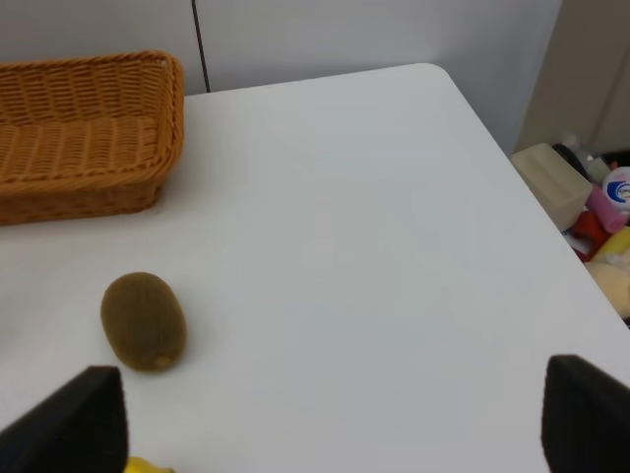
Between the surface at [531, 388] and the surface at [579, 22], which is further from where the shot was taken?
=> surface at [579, 22]
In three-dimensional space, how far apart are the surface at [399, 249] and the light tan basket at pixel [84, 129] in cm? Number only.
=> 32.6
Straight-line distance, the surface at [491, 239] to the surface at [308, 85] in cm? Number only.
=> 26.9
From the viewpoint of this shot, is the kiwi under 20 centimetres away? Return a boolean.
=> False
